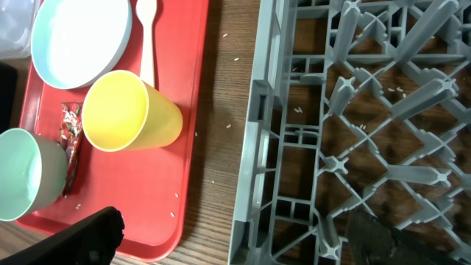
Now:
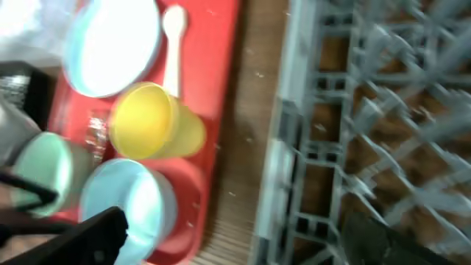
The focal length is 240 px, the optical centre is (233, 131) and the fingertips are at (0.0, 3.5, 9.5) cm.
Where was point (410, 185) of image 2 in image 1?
[385, 163]
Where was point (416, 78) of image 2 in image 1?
[389, 56]
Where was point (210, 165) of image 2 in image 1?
[189, 154]
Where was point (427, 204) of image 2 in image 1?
[401, 178]
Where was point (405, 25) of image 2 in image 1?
[377, 2]
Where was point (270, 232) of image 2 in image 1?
[250, 216]
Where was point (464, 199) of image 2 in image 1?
[437, 173]
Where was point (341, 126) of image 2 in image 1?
[321, 109]
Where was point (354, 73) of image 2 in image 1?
[329, 54]
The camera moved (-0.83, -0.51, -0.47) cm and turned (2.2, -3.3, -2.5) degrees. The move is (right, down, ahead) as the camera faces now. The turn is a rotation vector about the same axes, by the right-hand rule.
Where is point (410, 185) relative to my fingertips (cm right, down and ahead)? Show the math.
In image 1: (385, 163)
Lens distortion: small
Corrected for the turn = (385, 163) rotated by (-2.2, 3.3, 2.5) degrees = (404, 181)
Shift in x = 404 − 410 = -6 px, too small to triangulate
Estimated depth ≈ 20.0 cm
Right of the camera ≈ 15.0 cm
Down from the camera ≈ 4.6 cm
From the fingertips = (right, down, depth) − fingertips = (15.0, 4.6, 20.0) − (0.0, 3.5, 9.5) = (15.0, 1.1, 10.5) cm
Between the fingers? no
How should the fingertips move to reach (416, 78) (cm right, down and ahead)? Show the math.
In image 1: (389, 56)
Lens distortion: small
Corrected for the turn = (389, 56) rotated by (-2.2, 3.3, 2.5) degrees = (411, 71)
Shift in y = 71 − 78 = -7 px, too small to triangulate
Estimated depth ≈ 21.3 cm
Right of the camera ≈ 16.5 cm
Down from the camera ≈ -4.8 cm
From the fingertips = (right, down, depth) − fingertips = (16.5, -4.8, 21.3) − (0.0, 3.5, 9.5) = (16.5, -8.3, 11.8) cm
Between the fingers? no
